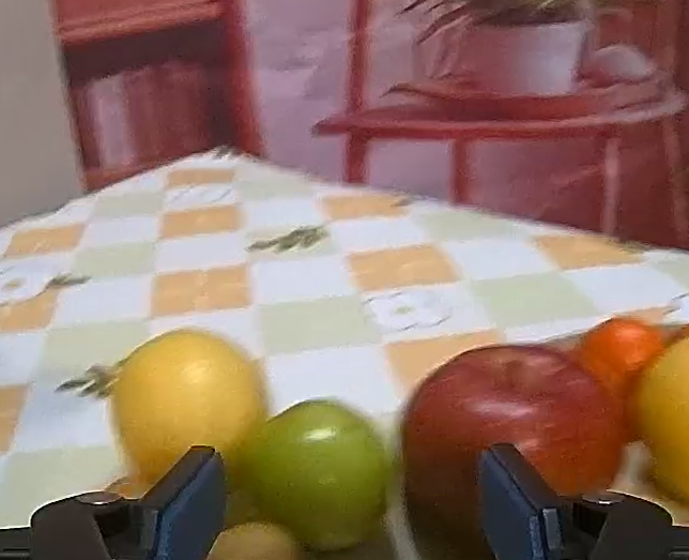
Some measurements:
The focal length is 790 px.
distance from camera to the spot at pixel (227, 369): 26.1 centimeters
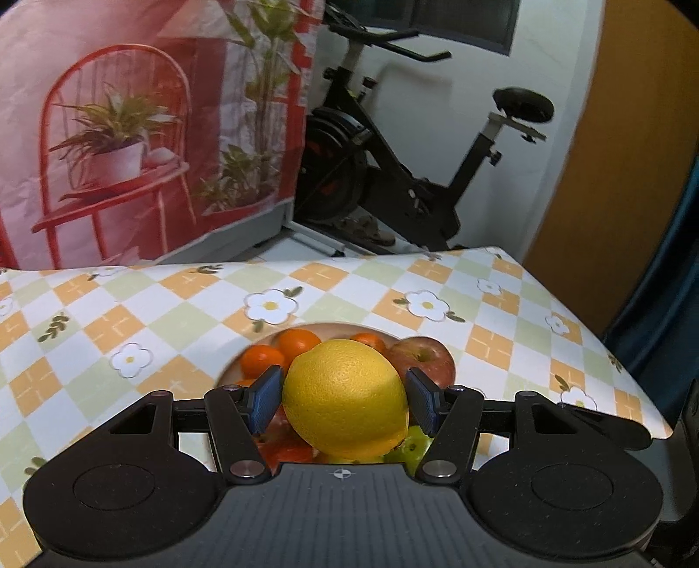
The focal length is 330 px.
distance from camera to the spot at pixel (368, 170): 119.4 centimeters
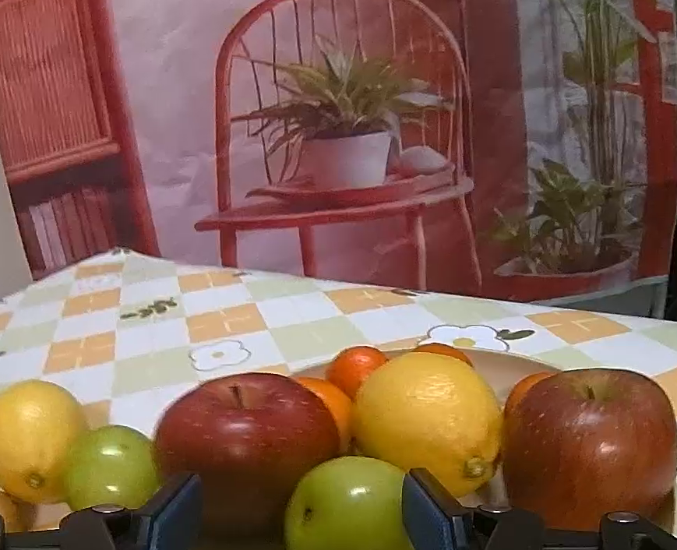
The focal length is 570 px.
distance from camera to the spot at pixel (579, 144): 99.7 centimeters
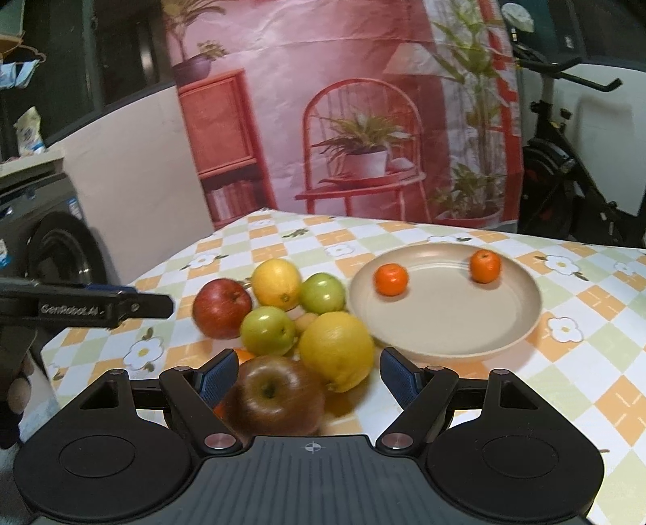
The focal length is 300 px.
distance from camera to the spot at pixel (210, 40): 64.0 centimeters
